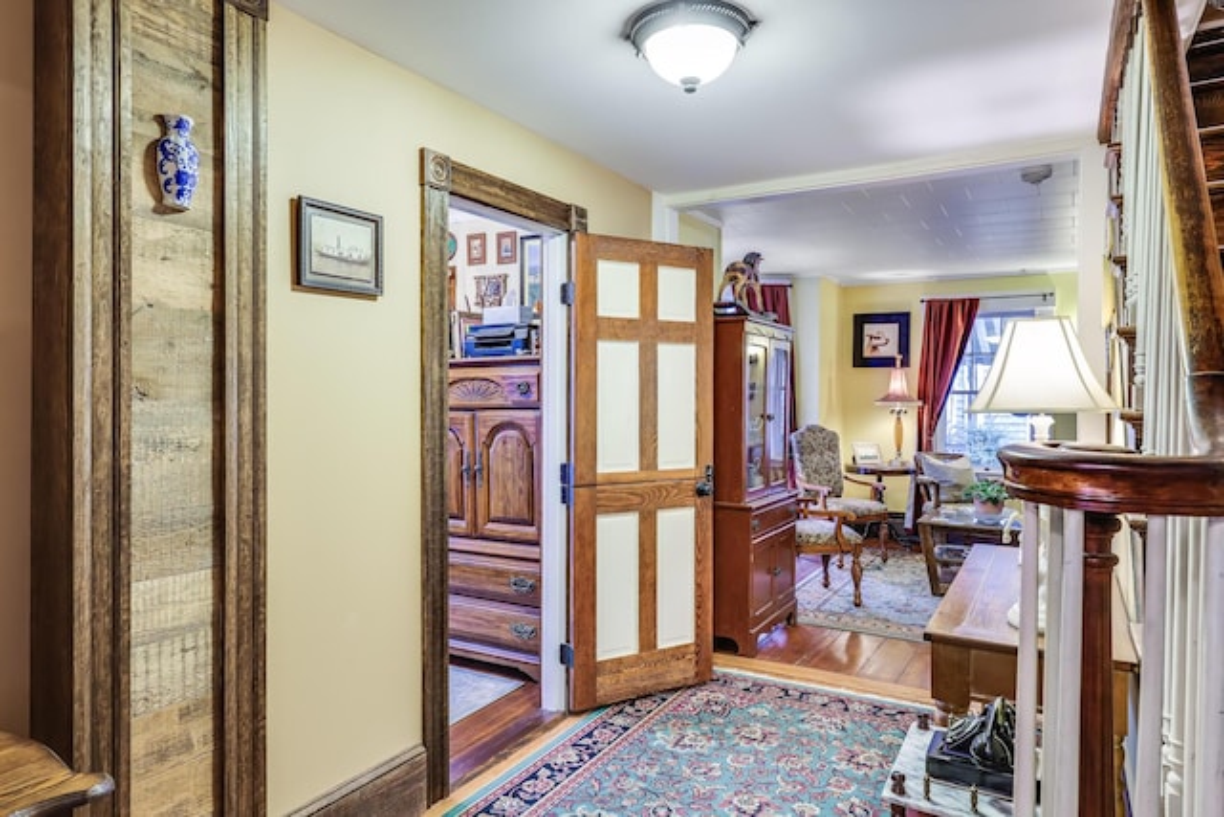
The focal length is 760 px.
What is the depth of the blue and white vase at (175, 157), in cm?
177.0
